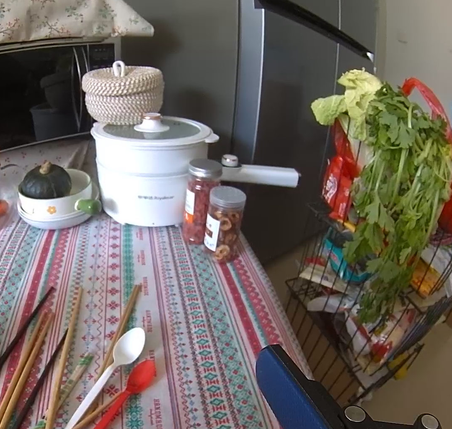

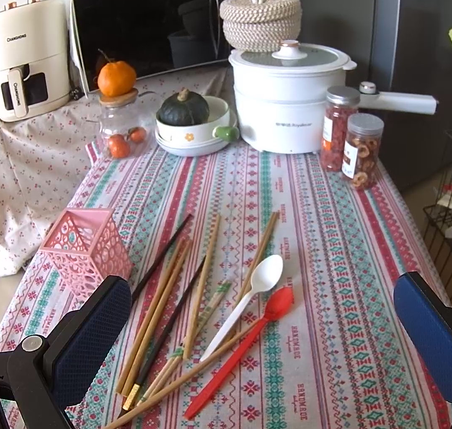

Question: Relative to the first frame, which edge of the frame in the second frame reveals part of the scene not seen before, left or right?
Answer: left

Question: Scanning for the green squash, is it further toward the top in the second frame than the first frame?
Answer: yes

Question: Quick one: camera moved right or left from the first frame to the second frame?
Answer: left

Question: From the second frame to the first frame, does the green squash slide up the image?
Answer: no

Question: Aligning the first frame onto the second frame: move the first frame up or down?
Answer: up

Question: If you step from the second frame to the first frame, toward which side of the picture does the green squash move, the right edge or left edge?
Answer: left edge

